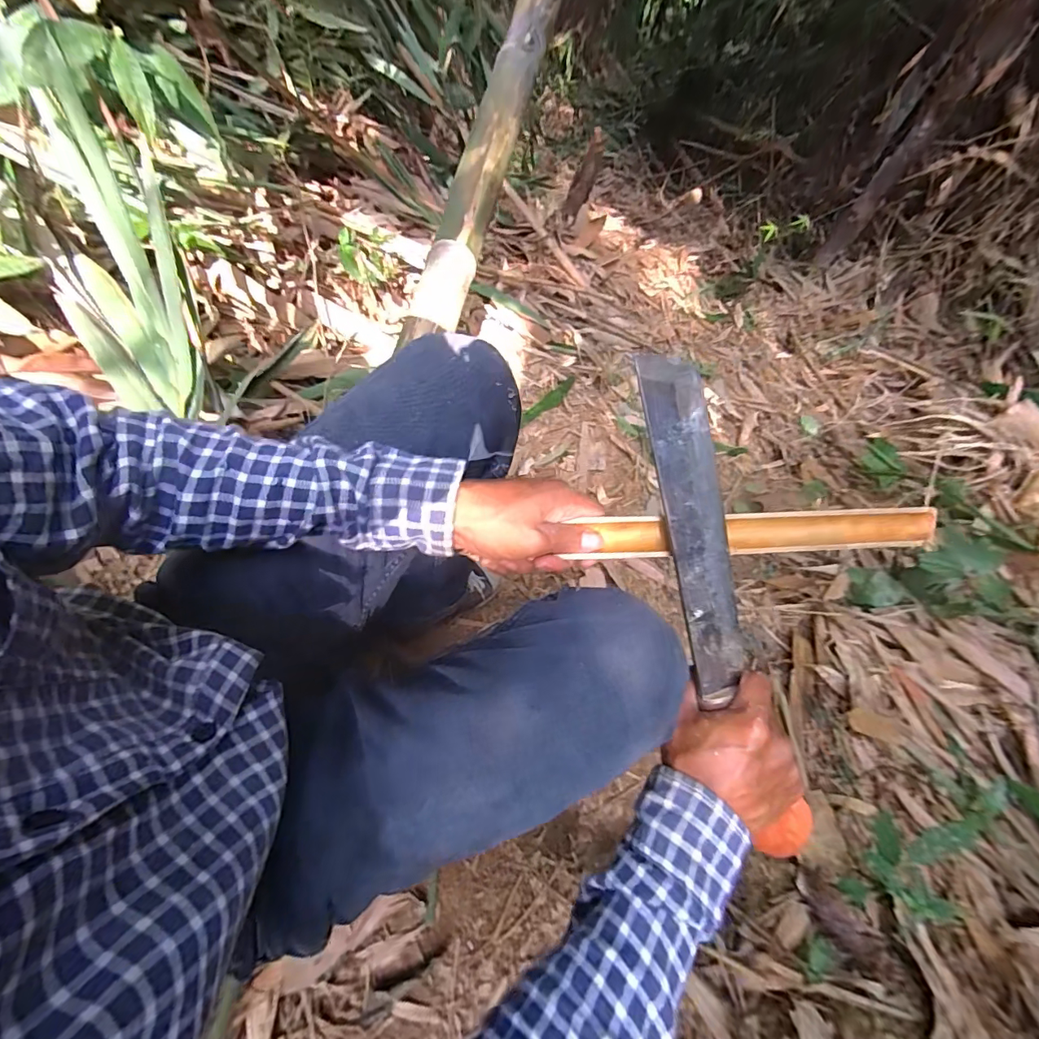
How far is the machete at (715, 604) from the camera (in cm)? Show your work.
Edge pixels: (652, 355), (781, 857)
Actual span: about 37.5 cm
Span in pixels = sqrt((781 - 652)^2 + (857 - 355)^2) = 518 px
Focal length: about 480 px
Depth = focal length * actual span / span in pixels = 480 * 37.5 / 518 = 34.7 cm
